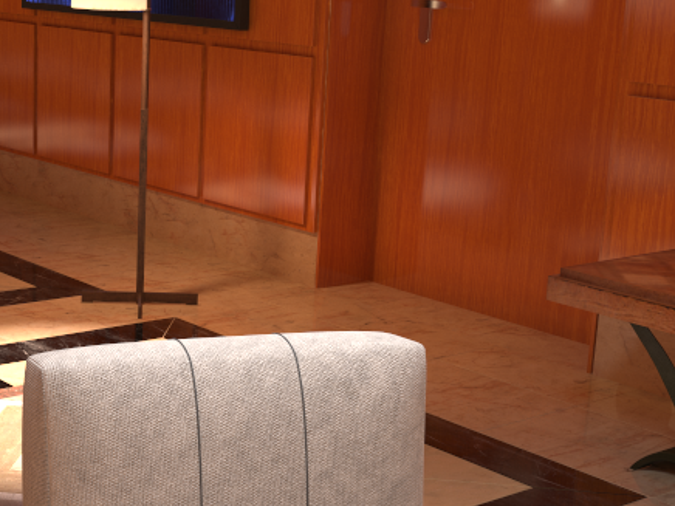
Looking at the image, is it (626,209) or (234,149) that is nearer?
(626,209)

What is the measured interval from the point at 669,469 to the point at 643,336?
47 centimetres

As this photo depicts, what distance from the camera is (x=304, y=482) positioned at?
1784 mm

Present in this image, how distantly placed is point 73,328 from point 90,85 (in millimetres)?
2406

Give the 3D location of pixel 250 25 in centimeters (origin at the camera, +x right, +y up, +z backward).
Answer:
(-41, 105, -638)

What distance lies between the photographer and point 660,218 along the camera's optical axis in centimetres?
487

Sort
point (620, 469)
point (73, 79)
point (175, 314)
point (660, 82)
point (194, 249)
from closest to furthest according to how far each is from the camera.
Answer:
point (620, 469) < point (660, 82) < point (175, 314) < point (194, 249) < point (73, 79)

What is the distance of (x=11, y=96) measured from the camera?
8.07 m

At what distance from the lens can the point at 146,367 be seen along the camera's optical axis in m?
1.72

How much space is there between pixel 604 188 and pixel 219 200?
6.61ft

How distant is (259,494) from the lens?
176cm

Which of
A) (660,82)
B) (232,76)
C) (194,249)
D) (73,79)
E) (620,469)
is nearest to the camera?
(620,469)

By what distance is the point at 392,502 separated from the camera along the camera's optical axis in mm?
1850

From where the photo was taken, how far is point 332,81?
6.11 meters

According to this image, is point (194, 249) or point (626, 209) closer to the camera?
point (626, 209)

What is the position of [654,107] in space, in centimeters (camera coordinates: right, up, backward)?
(108, 50, -484)

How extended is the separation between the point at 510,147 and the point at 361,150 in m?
0.79

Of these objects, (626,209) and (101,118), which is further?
(101,118)

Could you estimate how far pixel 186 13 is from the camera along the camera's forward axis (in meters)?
6.64

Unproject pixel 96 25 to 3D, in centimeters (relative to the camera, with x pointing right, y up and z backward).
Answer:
(-130, 123, -736)

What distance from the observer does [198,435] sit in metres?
1.73

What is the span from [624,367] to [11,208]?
4040mm

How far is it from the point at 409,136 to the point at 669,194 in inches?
64.7
